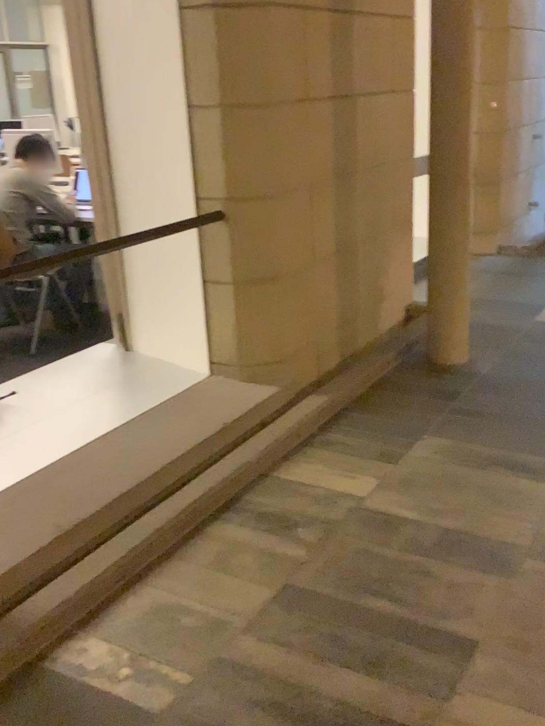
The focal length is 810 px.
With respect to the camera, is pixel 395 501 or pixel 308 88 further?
pixel 308 88

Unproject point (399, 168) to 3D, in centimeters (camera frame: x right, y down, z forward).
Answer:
(72, -110, 450)

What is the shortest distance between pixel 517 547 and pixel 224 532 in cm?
96

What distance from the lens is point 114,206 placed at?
4109 millimetres

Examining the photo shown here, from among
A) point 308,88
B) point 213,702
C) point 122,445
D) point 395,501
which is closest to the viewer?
point 213,702

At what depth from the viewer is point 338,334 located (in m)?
4.27

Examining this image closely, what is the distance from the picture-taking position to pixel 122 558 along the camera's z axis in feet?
8.22

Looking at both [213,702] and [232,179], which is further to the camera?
[232,179]

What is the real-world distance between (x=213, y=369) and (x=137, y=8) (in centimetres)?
168

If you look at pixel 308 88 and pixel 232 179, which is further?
pixel 308 88

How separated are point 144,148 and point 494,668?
2.82 meters

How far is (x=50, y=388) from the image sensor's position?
3.81m

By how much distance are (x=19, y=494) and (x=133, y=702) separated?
1.05 m

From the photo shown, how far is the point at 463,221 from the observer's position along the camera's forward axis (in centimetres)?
409

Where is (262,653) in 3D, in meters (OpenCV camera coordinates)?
(-0.02, 0.77, 2.16)

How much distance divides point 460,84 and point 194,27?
4.44 ft

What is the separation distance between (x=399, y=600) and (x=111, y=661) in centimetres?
82

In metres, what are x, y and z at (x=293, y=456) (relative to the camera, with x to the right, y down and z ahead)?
(0.08, 0.38, 3.28)

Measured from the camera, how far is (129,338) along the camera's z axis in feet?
14.0

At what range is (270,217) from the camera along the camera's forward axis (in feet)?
12.0

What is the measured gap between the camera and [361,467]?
3.16 metres

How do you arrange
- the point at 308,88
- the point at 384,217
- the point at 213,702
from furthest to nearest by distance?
the point at 384,217
the point at 308,88
the point at 213,702

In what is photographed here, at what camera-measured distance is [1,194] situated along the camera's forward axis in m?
4.68
